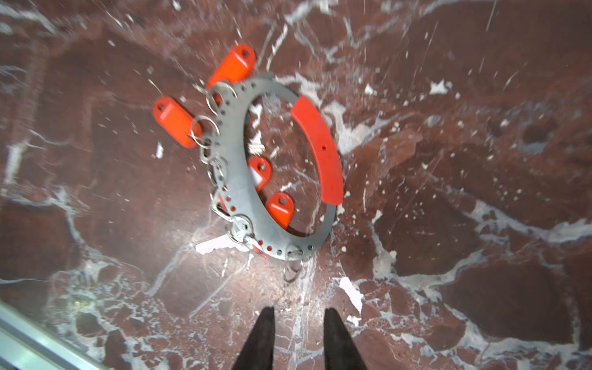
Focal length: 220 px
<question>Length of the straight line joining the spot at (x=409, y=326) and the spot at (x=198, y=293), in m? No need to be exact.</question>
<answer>0.17 metres</answer>
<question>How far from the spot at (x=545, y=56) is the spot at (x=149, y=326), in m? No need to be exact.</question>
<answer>0.36 metres</answer>
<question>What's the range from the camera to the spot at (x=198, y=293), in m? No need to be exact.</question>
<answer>0.18 metres</answer>
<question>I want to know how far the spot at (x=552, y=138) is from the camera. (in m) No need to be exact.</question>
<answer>0.16 metres</answer>
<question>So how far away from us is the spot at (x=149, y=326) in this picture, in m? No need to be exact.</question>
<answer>0.19 metres</answer>
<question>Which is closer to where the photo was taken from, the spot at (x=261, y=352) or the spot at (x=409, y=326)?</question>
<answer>The spot at (x=261, y=352)</answer>
